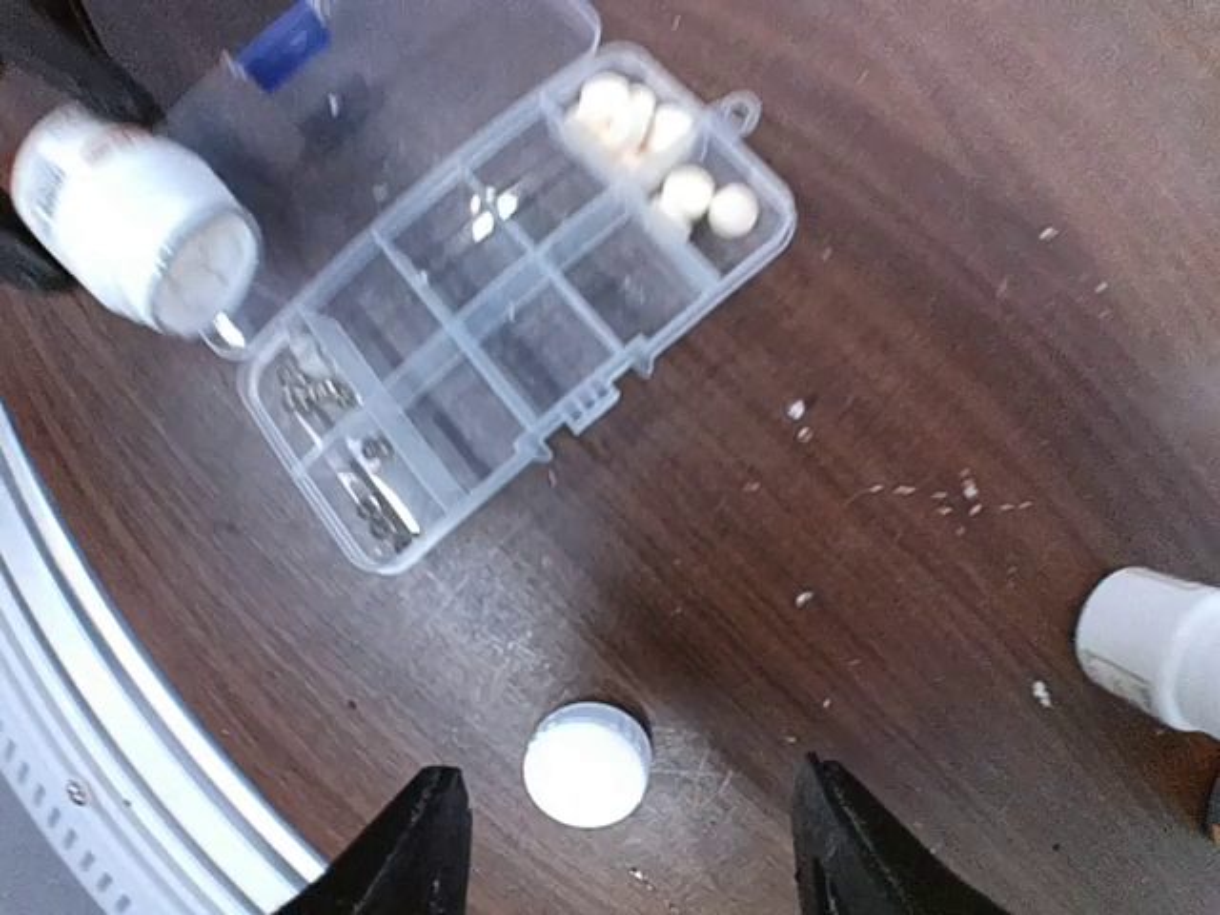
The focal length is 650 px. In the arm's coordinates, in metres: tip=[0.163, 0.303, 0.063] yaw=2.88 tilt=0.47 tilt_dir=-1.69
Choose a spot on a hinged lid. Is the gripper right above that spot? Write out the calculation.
Hinged lid: at (353, 96)
Spot straight below the gripper: (647, 692)
Gap right in the picture ≈ -0.080 m
Gap up in the picture ≈ 0.162 m
Picture right, in the arm's axes = (cos(yaw), sin(yaw)) = (cos(2.88), sin(2.88)) = (-0.966, 0.259)
Picture up, in the arm's axes = (-sin(yaw), cos(yaw)) = (-0.259, -0.966)
Move = gap right × picture right + gap up × picture up = -0.080 × (-0.966, 0.259) + 0.162 × (-0.259, -0.966) = (0.035, -0.177) m
Target = tip + move = (0.163, 0.303) + (0.035, -0.177) = (0.198, 0.126) m
Length of the move = √(0.035² + (-0.177)²) = 0.180 m
Lined up (within 0.02 m)? 0.180 ≥ 0.02, so no
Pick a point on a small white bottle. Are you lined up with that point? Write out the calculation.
Small white bottle: at (1150, 624)
Spot straight below the gripper: (647, 692)
Gap right in the picture ≈ 0.119 m
Gap up in the picture ≈ 0.012 m
Picture right, in the arm's axes = (cos(yaw), sin(yaw)) = (cos(2.88), sin(2.88)) = (-0.966, 0.259)
Picture up, in the arm's axes = (-sin(yaw), cos(yaw)) = (-0.259, -0.966)
Move = gap right × picture right + gap up × picture up = 0.119 × (-0.966, 0.259) + 0.012 × (-0.259, -0.966) = (-0.118, 0.019) m
Target = tip + move = (0.163, 0.303) + (-0.118, 0.019) = (0.045, 0.322) m
Length of the move = √((-0.118)² + 0.019²) = 0.120 m
Lined up (within 0.02 m)? 0.120 ≥ 0.02, so no
